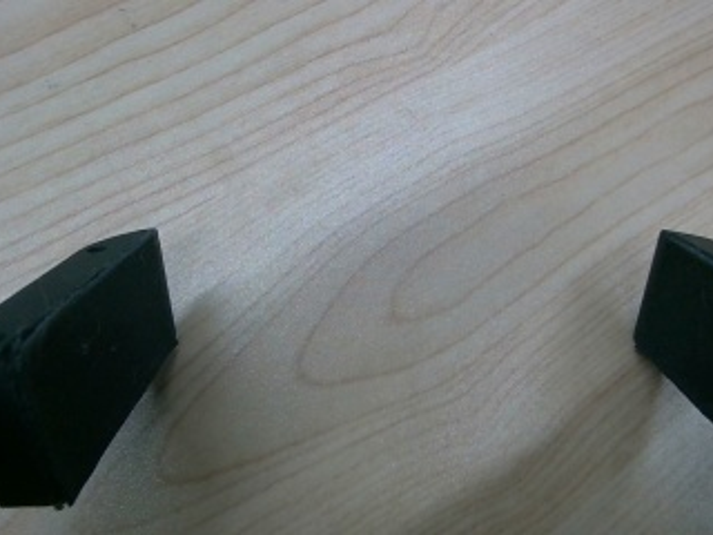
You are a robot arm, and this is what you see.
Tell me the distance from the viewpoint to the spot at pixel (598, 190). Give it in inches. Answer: approximately 4.2 in
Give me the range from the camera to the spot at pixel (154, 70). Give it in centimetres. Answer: approximately 12.0 cm
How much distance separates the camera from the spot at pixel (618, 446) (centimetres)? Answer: approximately 8.6 cm
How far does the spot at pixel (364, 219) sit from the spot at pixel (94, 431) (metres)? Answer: approximately 0.063 m
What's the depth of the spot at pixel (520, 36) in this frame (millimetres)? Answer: approximately 123 mm
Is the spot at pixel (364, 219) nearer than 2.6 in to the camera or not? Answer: nope
